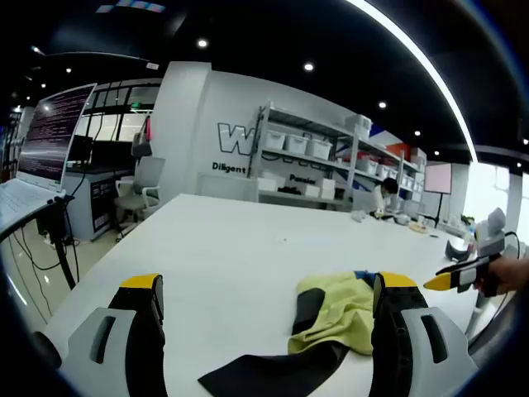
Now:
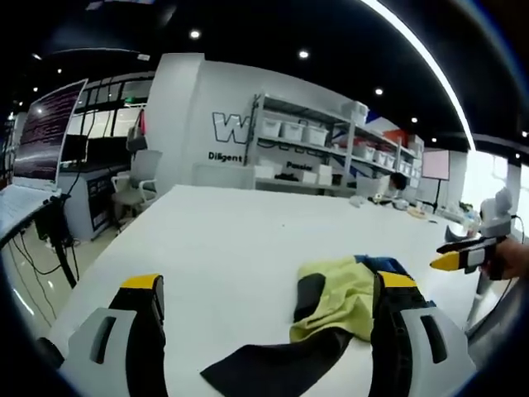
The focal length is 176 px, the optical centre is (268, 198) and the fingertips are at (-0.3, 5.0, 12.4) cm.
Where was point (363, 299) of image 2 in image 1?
[361, 314]
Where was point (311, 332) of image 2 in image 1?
[309, 345]
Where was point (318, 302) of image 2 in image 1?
[317, 316]
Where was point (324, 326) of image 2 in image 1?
[321, 339]
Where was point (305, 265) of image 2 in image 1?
[305, 279]
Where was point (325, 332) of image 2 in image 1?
[322, 345]
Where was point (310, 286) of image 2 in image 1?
[309, 300]
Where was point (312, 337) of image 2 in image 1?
[310, 349]
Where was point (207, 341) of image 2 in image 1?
[207, 349]
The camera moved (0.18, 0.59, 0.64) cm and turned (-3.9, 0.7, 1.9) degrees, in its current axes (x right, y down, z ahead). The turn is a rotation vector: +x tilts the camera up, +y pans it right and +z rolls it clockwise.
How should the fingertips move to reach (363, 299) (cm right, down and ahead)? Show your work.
Match in image 1: (361, 314)
Lens distortion: too large to triangulate
Estimated depth ≈ 18.3 cm
Right of the camera ≈ 12.9 cm
Down from the camera ≈ 13.8 cm
Offset = (right, down, depth) - fingertips = (12.9, 13.8, 18.3) - (-0.3, 5.0, 12.4) = (13.2, 8.8, 5.9) cm
Between the fingers? no
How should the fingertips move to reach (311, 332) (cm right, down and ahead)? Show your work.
Match in image 1: (309, 345)
Lens distortion: too large to triangulate
Estimated depth ≈ 15.1 cm
Right of the camera ≈ 4.9 cm
Down from the camera ≈ 15.3 cm
Offset = (right, down, depth) - fingertips = (4.9, 15.3, 15.1) - (-0.3, 5.0, 12.4) = (5.2, 10.3, 2.7) cm
Between the fingers? no
